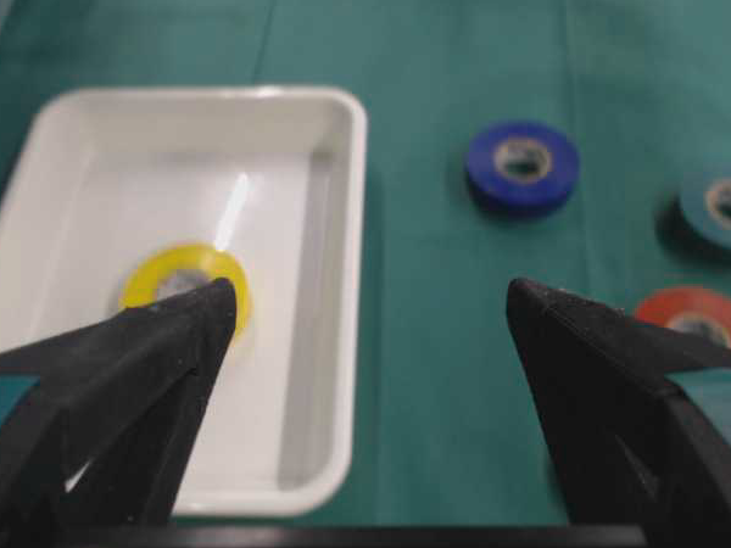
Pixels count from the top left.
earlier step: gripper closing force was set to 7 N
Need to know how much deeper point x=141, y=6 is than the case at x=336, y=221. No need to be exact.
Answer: ~16 cm
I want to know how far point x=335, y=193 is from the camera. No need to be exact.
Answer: ~51 cm
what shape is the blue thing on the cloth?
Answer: round, like a ring
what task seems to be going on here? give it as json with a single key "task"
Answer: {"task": "sorting rolls of tape into a bin"}
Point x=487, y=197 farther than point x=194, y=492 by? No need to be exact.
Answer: ~13 cm
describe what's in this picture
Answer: a gripper's two dark fingers reach over a green cloth with a white bin holding a yellow roll, and blue, teal and red rolls lying to the right of it.
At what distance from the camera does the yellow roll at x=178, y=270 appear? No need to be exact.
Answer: ~47 cm
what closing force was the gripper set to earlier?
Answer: 7 N
